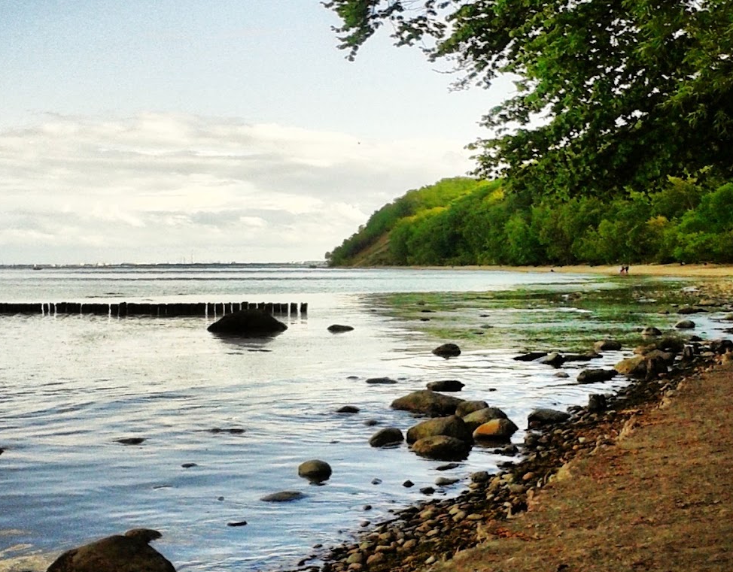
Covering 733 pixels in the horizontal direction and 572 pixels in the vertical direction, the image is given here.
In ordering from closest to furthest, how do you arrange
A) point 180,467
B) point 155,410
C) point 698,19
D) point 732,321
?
point 180,467 → point 698,19 → point 155,410 → point 732,321

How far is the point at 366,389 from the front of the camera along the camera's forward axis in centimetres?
2314

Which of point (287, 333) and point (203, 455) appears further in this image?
point (287, 333)

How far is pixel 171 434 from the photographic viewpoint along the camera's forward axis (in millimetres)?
17457

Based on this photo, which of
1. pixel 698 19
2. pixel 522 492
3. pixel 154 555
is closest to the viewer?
pixel 154 555

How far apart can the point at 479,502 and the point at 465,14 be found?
52.5ft

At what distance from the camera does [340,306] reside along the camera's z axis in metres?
73.2

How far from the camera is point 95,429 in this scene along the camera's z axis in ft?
60.2

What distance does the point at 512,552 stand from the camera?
24.5 ft

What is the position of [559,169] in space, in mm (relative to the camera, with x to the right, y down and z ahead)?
(5045, -3062, 22497)

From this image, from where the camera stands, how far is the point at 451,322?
48.4 m

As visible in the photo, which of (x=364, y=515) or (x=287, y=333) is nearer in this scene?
(x=364, y=515)

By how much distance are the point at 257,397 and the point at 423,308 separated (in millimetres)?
42184

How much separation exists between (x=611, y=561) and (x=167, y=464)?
9.44 m

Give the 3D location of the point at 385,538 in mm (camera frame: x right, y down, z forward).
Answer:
(202, 2728, 9454)

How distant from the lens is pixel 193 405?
21390mm

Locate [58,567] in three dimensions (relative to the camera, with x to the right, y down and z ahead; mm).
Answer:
(-3092, 2822, 8682)

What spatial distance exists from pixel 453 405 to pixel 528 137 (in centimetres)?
806

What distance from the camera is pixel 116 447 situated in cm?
1623

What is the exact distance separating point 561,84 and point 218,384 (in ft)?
42.3

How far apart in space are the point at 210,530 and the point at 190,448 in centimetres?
540

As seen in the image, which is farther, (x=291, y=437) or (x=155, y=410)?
(x=155, y=410)

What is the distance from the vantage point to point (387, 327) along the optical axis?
46.7m
